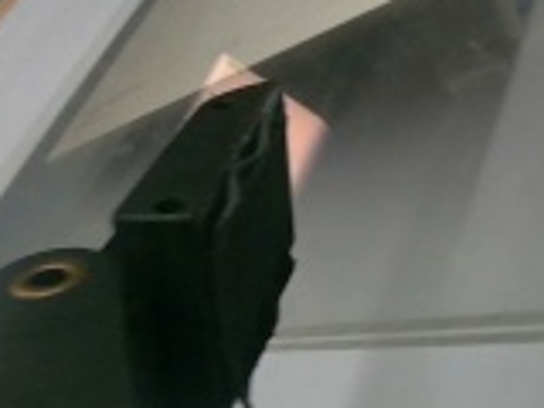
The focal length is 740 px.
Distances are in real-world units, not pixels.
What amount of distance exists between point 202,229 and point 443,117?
122 millimetres

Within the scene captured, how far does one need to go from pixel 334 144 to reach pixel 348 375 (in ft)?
0.247

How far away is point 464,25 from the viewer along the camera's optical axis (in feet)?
0.698

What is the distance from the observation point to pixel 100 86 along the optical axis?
32.8cm

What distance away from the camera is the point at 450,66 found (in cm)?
20.5

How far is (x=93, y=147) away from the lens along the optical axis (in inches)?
11.55

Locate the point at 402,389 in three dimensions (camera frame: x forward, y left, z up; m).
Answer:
(0.151, -0.027, -0.038)

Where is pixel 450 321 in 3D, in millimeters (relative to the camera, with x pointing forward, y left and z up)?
(153, -38, -25)

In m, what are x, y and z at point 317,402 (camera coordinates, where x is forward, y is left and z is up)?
(0.162, -0.011, -0.043)

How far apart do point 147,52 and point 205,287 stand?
0.813 feet

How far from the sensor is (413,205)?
180 mm

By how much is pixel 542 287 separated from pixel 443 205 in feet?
0.121

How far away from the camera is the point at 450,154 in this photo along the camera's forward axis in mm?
183

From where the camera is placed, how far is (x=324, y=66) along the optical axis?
24.1 cm

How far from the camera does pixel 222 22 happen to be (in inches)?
11.85

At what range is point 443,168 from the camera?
181mm
